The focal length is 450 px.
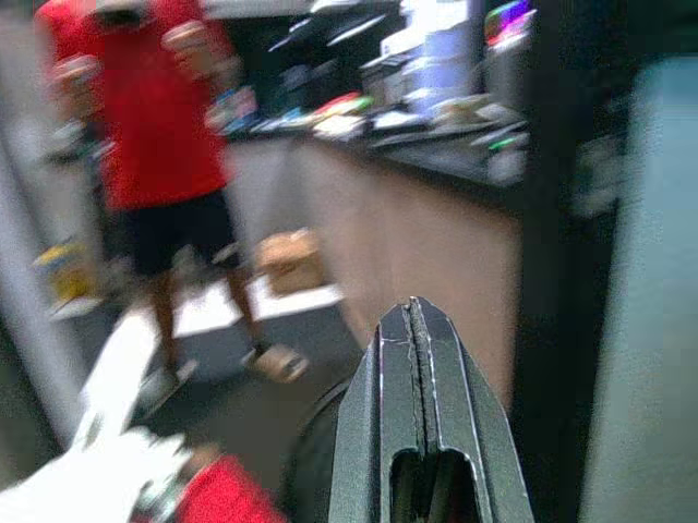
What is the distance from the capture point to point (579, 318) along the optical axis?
19.63 inches

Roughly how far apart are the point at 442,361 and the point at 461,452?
19 mm

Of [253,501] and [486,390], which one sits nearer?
[486,390]

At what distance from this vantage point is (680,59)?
371 mm

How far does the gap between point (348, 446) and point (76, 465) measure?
519 mm

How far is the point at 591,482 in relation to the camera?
0.56 metres

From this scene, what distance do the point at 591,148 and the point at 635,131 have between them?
0.04m

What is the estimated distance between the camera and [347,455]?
0.227 ft

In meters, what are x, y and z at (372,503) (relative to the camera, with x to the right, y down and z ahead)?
(0.003, 0.034, 0.062)

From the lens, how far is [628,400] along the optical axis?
48.8cm

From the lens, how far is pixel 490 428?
0.07 meters

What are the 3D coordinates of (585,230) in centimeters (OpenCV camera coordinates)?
(23.8, -3.6, 45.8)

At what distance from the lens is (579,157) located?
17.19 inches

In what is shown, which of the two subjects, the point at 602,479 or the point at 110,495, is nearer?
the point at 110,495

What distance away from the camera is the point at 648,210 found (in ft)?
1.34

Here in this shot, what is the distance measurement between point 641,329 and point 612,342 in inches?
1.46

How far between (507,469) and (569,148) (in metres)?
0.45

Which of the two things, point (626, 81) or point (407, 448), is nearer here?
point (407, 448)

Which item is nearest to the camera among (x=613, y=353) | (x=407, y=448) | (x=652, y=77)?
(x=407, y=448)

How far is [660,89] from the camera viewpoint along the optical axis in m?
0.38

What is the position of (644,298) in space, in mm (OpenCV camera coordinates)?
(285, 32, 437)

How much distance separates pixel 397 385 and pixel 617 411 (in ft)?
1.75

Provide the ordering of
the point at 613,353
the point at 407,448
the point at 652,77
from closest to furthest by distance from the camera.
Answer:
1. the point at 407,448
2. the point at 652,77
3. the point at 613,353
